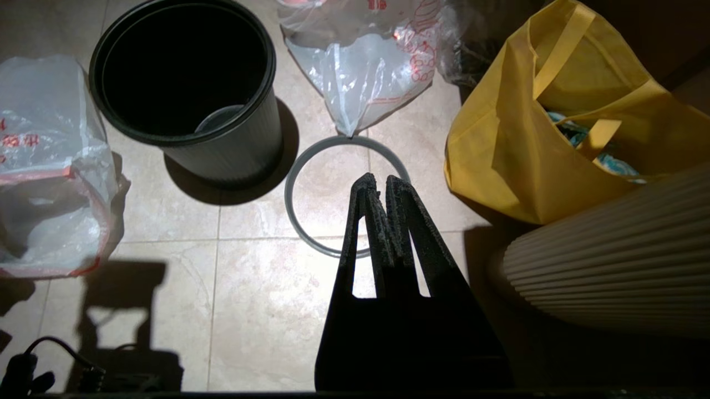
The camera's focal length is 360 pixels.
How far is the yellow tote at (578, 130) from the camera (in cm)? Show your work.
Physical size ≈ 28.4 cm
Edge pixels: (502, 212), (640, 65)
Size in the image = √((640 − 502)² + (212 − 65)²) = 202 px
Depth = focal length × physical size ÷ size in the image = 360 × 28.4 ÷ 202 = 50.6 cm
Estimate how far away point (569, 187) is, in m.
0.458
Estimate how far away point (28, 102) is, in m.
0.623
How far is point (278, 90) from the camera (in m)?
0.788
